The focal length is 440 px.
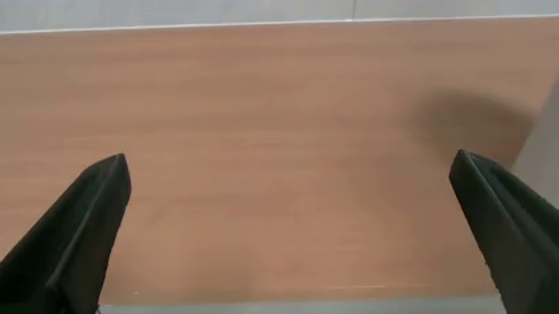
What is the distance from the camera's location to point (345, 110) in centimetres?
59.4

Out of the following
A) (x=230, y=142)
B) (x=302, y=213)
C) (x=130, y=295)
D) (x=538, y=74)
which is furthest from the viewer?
(x=538, y=74)

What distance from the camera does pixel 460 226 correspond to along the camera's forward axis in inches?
16.27

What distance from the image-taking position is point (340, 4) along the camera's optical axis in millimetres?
848

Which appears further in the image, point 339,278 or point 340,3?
point 340,3

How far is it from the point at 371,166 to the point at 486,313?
0.185m

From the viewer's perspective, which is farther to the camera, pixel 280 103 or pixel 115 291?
pixel 280 103

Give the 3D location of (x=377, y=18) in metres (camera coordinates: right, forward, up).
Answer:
(0.190, 0.871, 0.269)

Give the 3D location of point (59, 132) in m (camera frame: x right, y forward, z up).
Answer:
(-0.277, 0.540, 0.031)

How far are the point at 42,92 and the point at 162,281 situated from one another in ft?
1.381

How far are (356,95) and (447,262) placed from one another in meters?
0.310

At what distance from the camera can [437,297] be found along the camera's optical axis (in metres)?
0.355

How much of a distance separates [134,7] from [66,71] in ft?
0.680

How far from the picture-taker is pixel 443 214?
427 mm

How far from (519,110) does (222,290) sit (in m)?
0.474

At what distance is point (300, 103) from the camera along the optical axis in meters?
0.607

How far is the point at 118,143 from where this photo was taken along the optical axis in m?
0.520

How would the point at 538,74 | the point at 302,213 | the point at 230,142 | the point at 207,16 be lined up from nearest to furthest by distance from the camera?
1. the point at 302,213
2. the point at 230,142
3. the point at 538,74
4. the point at 207,16

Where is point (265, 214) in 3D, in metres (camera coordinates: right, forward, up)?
(-0.014, 0.422, -0.056)

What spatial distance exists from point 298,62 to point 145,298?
486 mm

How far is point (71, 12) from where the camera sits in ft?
2.684

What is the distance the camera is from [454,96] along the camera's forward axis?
2.062 ft

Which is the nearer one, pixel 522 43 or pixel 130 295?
pixel 130 295
